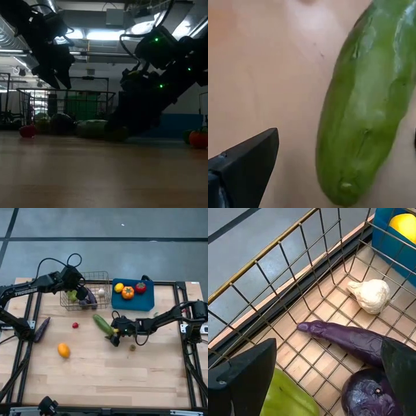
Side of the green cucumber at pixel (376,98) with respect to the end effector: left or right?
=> right
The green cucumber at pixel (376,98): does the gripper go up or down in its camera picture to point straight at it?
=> up
